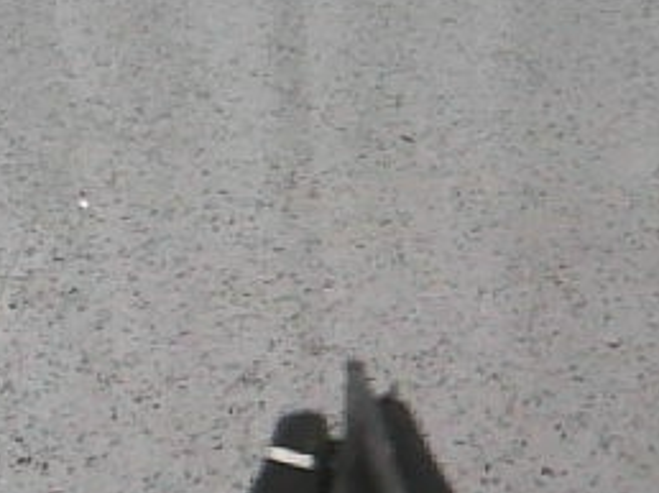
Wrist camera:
- whats closer to the camera the spot at [154, 461] or the spot at [98, 154]
- The spot at [154, 461] is nearer the lens.
- Quick check: how far is the spot at [432, 167] from the spot at [167, 389]?
- Straight line: 13.6 cm.
- How far are the spot at [98, 154] and the spot at [484, 220] from each other?
- About 14.4 cm apart.
